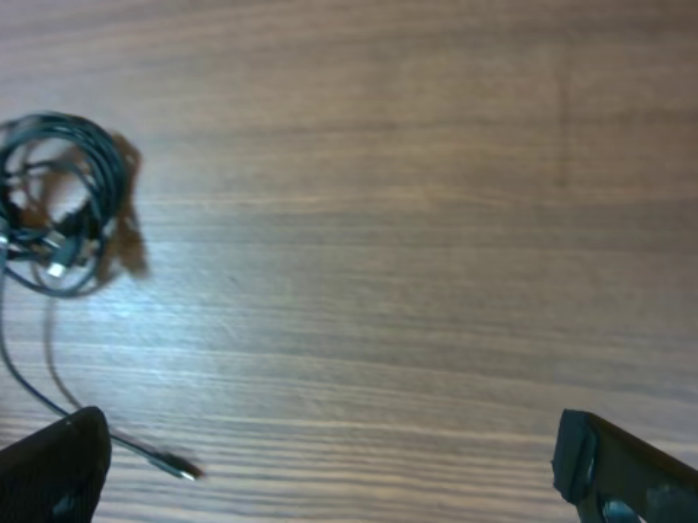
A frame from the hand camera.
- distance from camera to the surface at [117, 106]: 322mm.
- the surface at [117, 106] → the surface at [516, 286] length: 286mm.
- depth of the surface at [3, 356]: 293mm.
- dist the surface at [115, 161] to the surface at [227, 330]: 133mm.
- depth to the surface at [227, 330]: 271mm.
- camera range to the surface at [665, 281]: 237mm.
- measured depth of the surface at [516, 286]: 249mm.
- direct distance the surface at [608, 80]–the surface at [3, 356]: 400mm.
